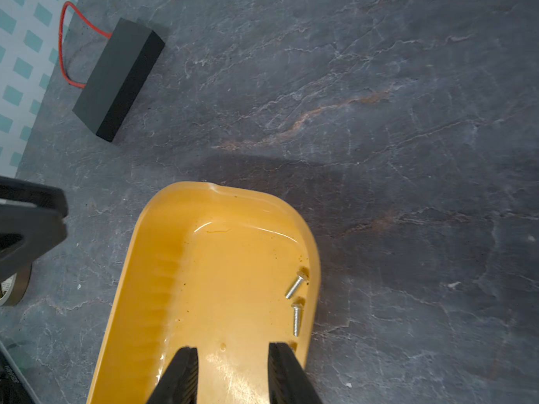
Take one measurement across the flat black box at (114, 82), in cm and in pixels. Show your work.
True size ≈ 16.1 cm
Opposite edges: (89, 128), (145, 26)
Size in pixels = √((145 - 89)² + (128 - 26)²) = 116 px
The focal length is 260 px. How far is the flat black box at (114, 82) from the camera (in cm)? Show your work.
Distance from the camera = focal length × true size / size in pixels = 260 × 16.1 / 116 = 36.1 cm
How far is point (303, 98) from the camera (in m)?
0.256
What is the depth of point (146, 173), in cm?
34.9
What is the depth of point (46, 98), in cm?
56.0
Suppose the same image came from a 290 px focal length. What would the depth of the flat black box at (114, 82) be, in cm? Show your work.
Distance from the camera = focal length × true size / size in pixels = 290 × 16.1 / 116 = 40.2 cm
